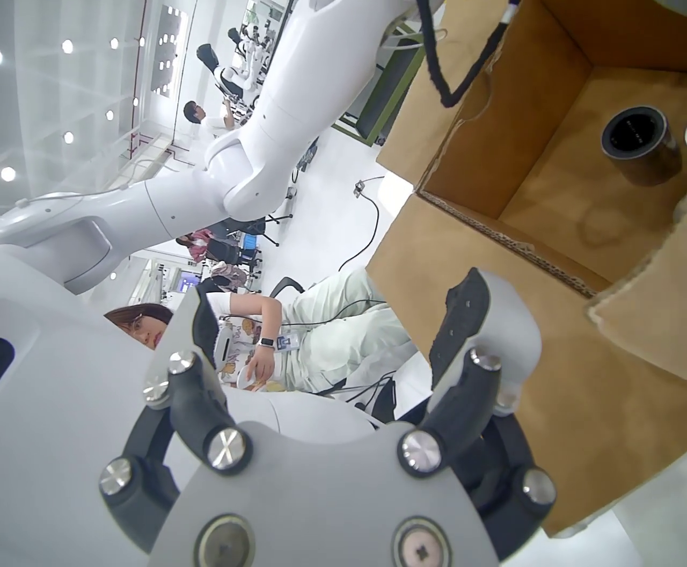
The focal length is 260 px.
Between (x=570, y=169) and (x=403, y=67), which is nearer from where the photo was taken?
(x=570, y=169)

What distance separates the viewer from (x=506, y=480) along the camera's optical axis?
0.198 feet

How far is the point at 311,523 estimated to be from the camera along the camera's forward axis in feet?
0.156

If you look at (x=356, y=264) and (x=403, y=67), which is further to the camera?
(x=356, y=264)

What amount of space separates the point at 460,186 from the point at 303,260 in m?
2.520

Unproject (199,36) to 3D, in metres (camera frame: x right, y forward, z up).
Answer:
(-2.370, 4.297, 4.272)

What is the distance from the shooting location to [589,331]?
141 millimetres

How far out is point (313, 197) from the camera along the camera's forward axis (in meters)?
2.969

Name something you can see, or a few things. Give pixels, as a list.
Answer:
- cable [377,218]

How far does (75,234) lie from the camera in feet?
1.065

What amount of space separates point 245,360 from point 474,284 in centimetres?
103.4

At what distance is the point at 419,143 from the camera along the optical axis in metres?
0.321

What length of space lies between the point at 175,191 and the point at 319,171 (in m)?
2.810

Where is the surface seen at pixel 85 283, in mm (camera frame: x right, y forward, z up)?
(-350, 348, -14)

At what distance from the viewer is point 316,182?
2.982 m

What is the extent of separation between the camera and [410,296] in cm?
27.9

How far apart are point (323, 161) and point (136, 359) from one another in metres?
2.976

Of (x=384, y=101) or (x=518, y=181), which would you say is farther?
(x=384, y=101)
